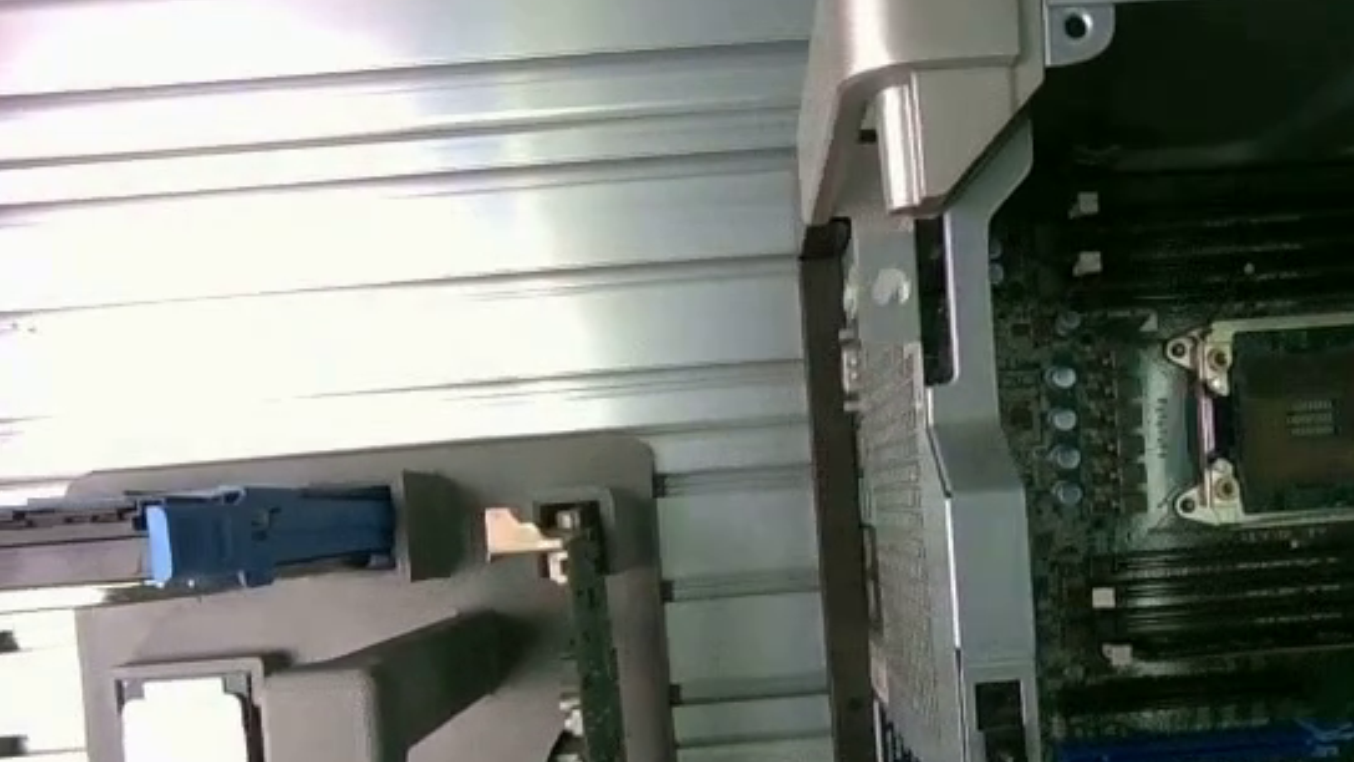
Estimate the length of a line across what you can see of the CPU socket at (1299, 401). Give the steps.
Real size ≈ 7.5 cm
Edges: (1295, 316), (1307, 522)
Size in the image = sqrt((1307 - 1295)^2 + (522 - 316)^2) = 206 px
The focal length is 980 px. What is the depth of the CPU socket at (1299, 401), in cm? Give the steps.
Depth = focal length * real size / size in the image = 980 * 7.5 / 206 = 35.7 cm
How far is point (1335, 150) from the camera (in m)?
0.34
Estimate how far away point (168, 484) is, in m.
0.37
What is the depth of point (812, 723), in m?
0.37
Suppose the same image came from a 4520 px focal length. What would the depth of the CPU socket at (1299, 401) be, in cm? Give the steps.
Depth = focal length * real size / size in the image = 4520 * 7.5 / 206 = 164.6 cm
